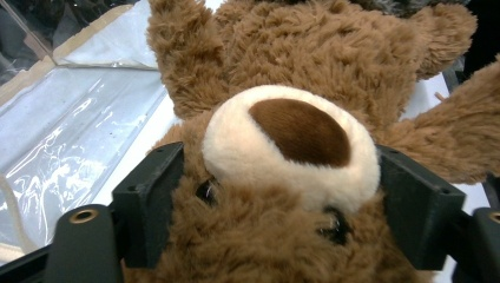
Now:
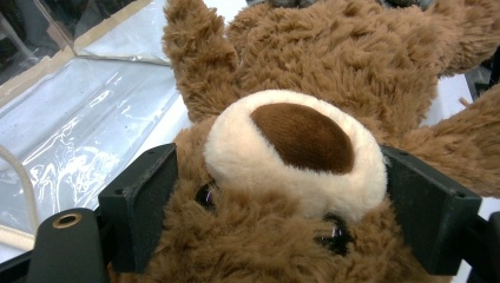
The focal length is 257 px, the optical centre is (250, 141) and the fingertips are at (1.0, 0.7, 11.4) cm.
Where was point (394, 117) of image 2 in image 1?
[379, 110]
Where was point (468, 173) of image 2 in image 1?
[446, 162]
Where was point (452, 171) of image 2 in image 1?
[431, 161]
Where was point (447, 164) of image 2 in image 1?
[427, 154]
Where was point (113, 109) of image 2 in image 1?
[98, 116]
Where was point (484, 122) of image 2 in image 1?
[459, 114]
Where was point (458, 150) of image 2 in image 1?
[436, 141]
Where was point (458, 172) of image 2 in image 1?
[436, 162]
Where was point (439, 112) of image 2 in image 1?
[416, 106]
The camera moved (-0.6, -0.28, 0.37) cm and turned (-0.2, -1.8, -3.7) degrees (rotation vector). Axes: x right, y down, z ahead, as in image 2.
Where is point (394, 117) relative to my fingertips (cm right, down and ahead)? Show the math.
In image 1: (379, 110)
Lens distortion: small
Without the rotation = (379, 110) rotated by (0.2, 1.8, 3.7) degrees = (391, 117)
Disparity in x = 391 - 394 = -3 px, too small to triangulate
Depth by eye ≈ 13.4 cm
Right of the camera = (x - centre x) × depth / focal length = (394 - 250) × 13.4 / 257 = 7.5 cm
Down from the camera = (y - centre y) × depth / focal length = (117 - 141) × 13.4 / 257 = -1.3 cm
Offset = (right, down, depth) - fingertips = (7.5, -1.3, 13.4) - (1.0, 0.7, 11.4) = (6.5, -2.0, 2.0) cm
Between the fingers? no
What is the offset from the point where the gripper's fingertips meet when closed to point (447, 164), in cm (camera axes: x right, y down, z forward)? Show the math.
In image 1: (427, 154)
Lens distortion: small
Without the rotation = (427, 154) rotated by (0.2, 1.8, 3.7) degrees = (438, 165)
Disparity in x = 438 - 447 = -9 px, too small to triangulate
Depth by eye ≈ 10.4 cm
Right of the camera = (x - centre x) × depth / focal length = (447 - 250) × 10.4 / 257 = 8.0 cm
Down from the camera = (y - centre y) × depth / focal length = (164 - 141) × 10.4 / 257 = 0.9 cm
Offset = (right, down, depth) - fingertips = (8.0, 0.9, 10.4) - (1.0, 0.7, 11.4) = (7.0, 0.2, -1.0) cm
Between the fingers? no
